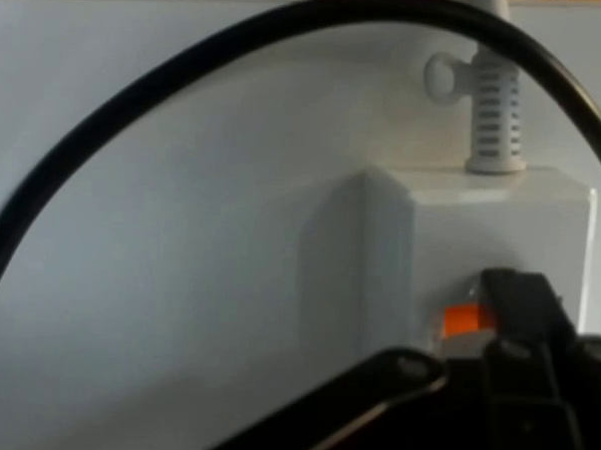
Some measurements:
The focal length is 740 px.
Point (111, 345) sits 19.9 centimetres from the camera.
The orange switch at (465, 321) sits 16.7 centimetres from the camera.
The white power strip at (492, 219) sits 16.1 centimetres from the camera.
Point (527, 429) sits 9.5 centimetres from the camera.
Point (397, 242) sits 16.5 centimetres from the camera.
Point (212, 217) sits 19.4 centimetres from the camera.
